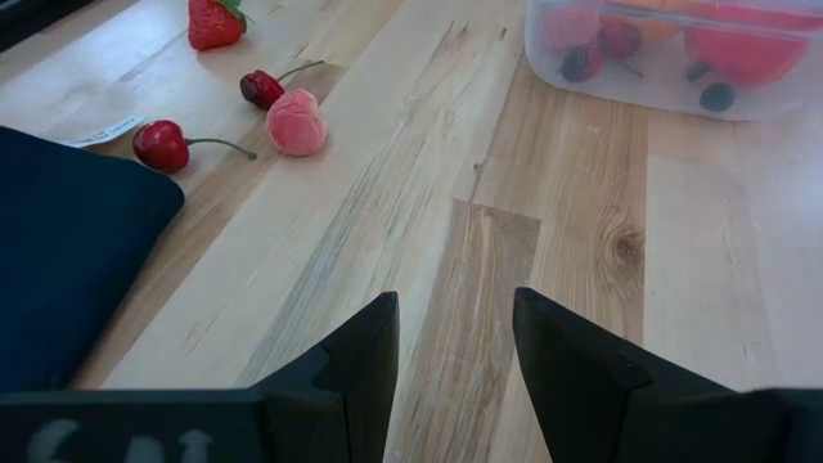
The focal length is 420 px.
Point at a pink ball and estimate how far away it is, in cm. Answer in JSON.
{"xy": [296, 124], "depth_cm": 19.7}
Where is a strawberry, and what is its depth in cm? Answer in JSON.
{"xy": [226, 21], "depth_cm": 26.0}
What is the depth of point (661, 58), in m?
0.210
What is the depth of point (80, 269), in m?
0.153
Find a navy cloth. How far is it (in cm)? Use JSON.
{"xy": [90, 207], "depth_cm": 16.7}
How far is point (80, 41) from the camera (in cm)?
28.1
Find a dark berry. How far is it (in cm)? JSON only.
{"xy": [718, 94], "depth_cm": 21.6}
